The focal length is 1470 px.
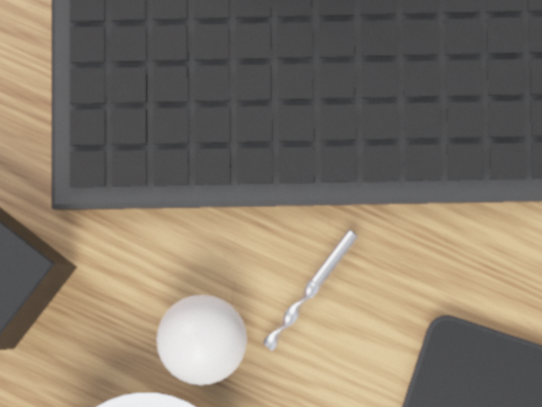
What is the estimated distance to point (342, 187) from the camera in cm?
66.2

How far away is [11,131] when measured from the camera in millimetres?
690

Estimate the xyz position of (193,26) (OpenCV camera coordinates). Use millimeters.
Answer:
(-35, -81, 670)

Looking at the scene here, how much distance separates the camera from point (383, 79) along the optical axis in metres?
0.661

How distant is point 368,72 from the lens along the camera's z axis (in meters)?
0.662

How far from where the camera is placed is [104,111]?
0.671m

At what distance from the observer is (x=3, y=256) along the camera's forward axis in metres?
0.637

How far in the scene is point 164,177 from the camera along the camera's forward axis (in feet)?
2.184

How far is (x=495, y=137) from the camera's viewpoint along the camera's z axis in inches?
25.86

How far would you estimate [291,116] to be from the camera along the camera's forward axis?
2.176 feet
